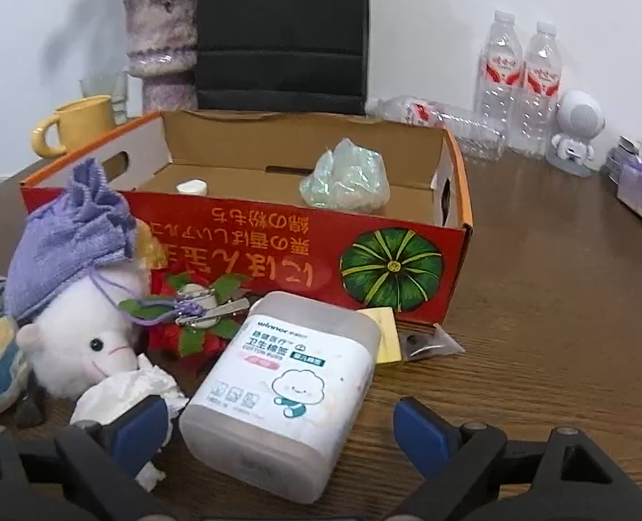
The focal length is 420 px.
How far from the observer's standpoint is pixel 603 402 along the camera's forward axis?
0.21m

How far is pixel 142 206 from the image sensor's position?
0.26 m

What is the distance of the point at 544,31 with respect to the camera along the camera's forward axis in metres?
0.52

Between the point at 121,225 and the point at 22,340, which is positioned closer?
the point at 22,340

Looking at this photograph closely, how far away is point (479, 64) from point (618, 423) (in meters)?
0.59

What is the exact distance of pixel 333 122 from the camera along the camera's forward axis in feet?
1.40

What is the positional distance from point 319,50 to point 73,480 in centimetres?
59.5

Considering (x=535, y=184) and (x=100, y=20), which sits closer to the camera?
(x=535, y=184)

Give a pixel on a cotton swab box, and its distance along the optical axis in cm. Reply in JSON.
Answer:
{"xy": [287, 387], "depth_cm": 16.2}

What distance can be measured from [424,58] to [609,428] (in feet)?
2.00

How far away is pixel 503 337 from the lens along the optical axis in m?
0.26

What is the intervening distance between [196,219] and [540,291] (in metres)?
0.26

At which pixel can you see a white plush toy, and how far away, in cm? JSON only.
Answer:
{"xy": [83, 342], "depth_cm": 18.2}

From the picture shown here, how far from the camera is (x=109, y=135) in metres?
0.38

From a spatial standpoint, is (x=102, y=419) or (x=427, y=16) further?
(x=427, y=16)

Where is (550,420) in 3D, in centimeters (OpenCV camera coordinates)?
(13.0, 8.4, 19.8)

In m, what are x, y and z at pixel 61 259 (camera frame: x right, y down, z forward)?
(-0.143, -0.003, 0.203)

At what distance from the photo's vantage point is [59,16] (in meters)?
0.69

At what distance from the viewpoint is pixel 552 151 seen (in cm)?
61.3
